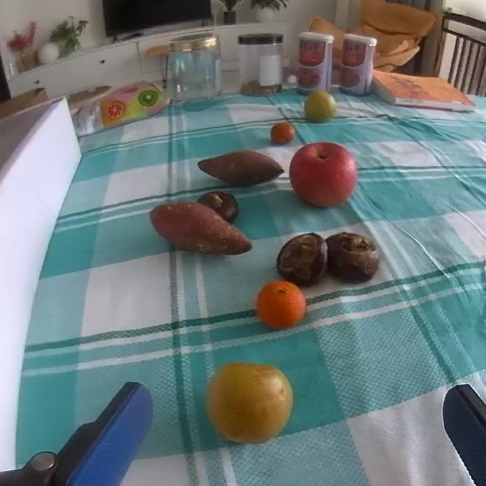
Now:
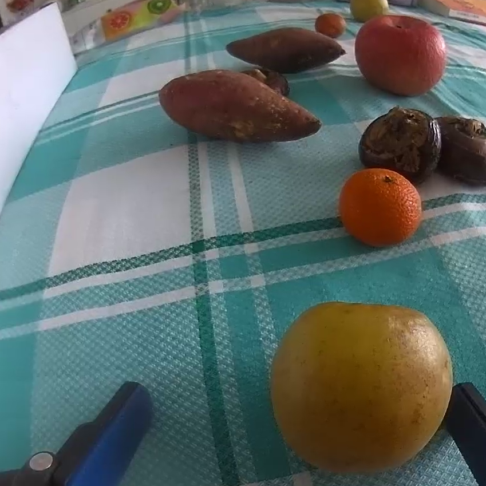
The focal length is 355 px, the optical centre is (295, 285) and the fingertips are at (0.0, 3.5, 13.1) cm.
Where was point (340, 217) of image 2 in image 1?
[256, 311]
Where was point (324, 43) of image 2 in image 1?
[268, 165]
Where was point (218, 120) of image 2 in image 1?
[188, 241]
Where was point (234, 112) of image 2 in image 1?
[198, 237]
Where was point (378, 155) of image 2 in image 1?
[285, 269]
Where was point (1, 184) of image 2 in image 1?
[35, 262]
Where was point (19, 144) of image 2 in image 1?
[45, 230]
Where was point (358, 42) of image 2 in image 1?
[291, 168]
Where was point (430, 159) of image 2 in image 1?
[319, 270]
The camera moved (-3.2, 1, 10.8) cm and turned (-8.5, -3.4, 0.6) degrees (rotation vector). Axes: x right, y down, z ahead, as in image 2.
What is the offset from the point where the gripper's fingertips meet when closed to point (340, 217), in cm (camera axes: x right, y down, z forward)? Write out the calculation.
In image 1: (256, 311)
Lens distortion: small
Corrected for the turn = (256, 311) rotated by (8.5, 3.4, -0.6) degrees = (277, 259)
Disparity in x = 277 - 340 = -63 px
Pixels from centre = 277 - 295 = -18 px
Depth = (focal length × move right - pixels from centre × move ahead) / disparity = (355 × (-3.2) - (-18) × 10.8) / (-63) = (-1136 - (-194.4)) / (-63) = -941.6 / (-63) = 14.9 cm
Right of the camera = (x - centre x) × depth / focal length = (340 - 295) × 14.9 / 355 = 1.9 cm
Down from the camera = (y - centre y) × depth / focal length = (217 - 285) × 14.9 / 355 = -2.9 cm
Offset = (right, down, depth) - fingertips = (1.9, -2.9, 14.9) - (0.0, 3.5, 13.1) = (1.9, -6.4, 1.8) cm
Between the fingers? no
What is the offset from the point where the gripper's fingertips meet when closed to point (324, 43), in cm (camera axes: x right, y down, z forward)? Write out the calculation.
In image 1: (268, 165)
Lens distortion: too large to triangulate
Depth by eye ≈ 22.3 cm
Right of the camera ≈ 2.2 cm
Down from the camera ≈ -18.4 cm
Offset = (right, down, depth) - fingertips = (2.2, -18.4, 22.3) - (0.0, 3.5, 13.1) = (2.2, -21.9, 9.2) cm
Between the fingers? no
